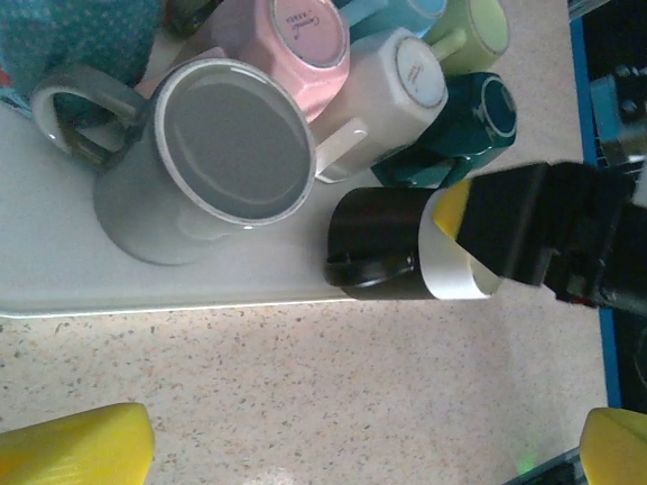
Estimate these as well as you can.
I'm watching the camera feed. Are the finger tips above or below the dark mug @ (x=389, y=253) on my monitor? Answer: below
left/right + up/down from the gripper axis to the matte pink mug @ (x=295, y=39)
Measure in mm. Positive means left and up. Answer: +36, +76
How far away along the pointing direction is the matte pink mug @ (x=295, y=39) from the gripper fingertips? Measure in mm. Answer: 176
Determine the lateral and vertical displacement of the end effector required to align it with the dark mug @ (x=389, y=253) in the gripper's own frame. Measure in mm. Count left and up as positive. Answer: -15, -42
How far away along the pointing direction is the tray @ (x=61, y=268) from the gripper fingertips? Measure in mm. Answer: 139
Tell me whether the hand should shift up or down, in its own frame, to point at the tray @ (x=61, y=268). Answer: down
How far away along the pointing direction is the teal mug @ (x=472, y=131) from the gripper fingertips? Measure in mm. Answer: 265
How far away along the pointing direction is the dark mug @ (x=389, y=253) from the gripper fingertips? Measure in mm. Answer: 179
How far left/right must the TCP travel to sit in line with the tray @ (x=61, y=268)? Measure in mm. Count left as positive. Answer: +166
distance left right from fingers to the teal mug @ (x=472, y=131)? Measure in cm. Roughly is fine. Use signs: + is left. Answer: -8
